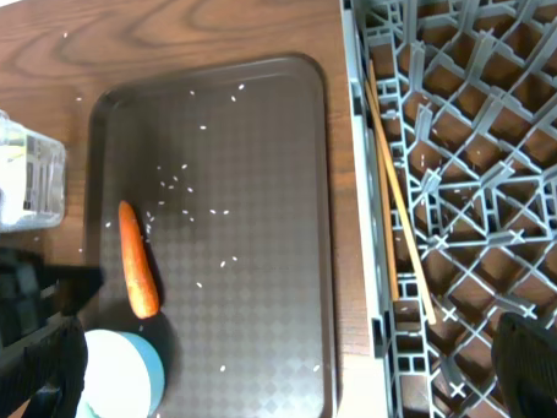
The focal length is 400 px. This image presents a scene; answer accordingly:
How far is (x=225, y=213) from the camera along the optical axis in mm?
448

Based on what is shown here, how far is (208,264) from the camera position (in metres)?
0.446

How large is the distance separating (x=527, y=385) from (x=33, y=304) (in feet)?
0.991

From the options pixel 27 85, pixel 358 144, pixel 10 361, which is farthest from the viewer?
pixel 27 85

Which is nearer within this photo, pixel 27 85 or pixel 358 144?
pixel 358 144

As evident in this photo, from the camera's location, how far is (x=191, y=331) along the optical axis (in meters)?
0.444

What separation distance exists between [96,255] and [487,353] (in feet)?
1.445

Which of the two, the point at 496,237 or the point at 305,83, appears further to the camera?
the point at 305,83

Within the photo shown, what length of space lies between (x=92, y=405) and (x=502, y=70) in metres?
0.562

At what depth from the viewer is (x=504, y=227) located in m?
0.349

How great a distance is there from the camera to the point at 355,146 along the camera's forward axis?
12.39 inches

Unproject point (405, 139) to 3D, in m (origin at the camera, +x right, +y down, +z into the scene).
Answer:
(0.127, -0.069, 0.390)

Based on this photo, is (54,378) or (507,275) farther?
(507,275)

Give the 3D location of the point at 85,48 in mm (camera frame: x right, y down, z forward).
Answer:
(-263, -219, 543)

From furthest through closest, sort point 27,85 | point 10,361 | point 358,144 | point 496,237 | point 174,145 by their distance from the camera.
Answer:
point 27,85 → point 174,145 → point 496,237 → point 358,144 → point 10,361

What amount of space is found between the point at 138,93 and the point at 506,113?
41.9 centimetres

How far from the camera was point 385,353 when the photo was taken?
0.998 feet

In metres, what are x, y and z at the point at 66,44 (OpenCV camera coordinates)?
(-0.293, -0.228, 0.553)

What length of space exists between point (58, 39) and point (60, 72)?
52mm

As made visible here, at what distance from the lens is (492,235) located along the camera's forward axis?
34.0 cm

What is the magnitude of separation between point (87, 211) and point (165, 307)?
160 millimetres

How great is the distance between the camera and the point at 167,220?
0.469m

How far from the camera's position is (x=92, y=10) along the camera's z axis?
0.547 meters
